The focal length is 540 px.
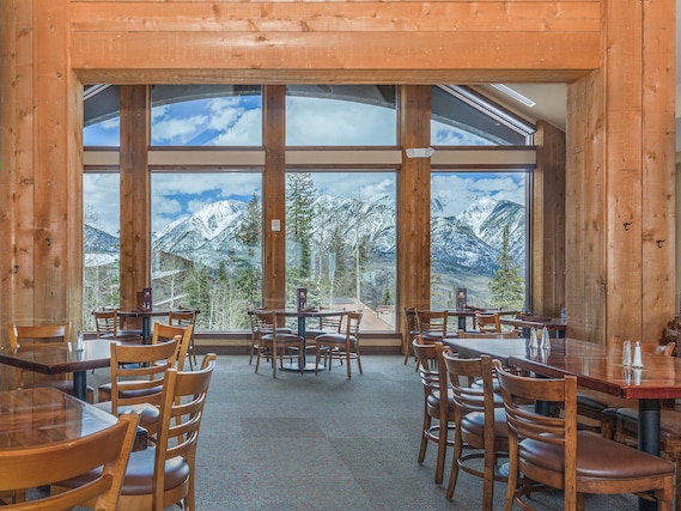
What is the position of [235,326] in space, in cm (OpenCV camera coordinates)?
(-178, 120, 908)

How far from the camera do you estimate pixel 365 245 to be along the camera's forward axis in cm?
927

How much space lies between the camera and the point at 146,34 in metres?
4.11

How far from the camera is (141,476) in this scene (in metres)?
2.14

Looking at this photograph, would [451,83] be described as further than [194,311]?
No

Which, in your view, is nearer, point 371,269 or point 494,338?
point 494,338

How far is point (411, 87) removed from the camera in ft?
29.7

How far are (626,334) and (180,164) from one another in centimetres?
714

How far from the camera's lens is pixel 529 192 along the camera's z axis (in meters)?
9.45

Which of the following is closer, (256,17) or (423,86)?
(256,17)

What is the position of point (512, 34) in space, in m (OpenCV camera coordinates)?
(1.34, -1.72, 4.20)

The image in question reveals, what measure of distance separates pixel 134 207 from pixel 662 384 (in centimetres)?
826

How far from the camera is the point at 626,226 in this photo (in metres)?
4.13

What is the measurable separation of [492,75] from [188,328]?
3103mm

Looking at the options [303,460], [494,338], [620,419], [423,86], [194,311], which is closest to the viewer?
[620,419]

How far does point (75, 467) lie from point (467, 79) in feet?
13.3

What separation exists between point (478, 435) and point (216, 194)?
23.3 ft

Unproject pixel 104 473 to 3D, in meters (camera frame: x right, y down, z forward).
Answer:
(-0.59, 0.55, 1.34)

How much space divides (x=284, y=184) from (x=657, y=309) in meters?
6.10

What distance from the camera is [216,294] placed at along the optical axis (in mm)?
9128

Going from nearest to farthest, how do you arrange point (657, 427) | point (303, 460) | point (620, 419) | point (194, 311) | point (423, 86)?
point (657, 427), point (620, 419), point (303, 460), point (194, 311), point (423, 86)

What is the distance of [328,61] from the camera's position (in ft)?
13.6

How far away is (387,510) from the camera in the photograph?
9.84ft
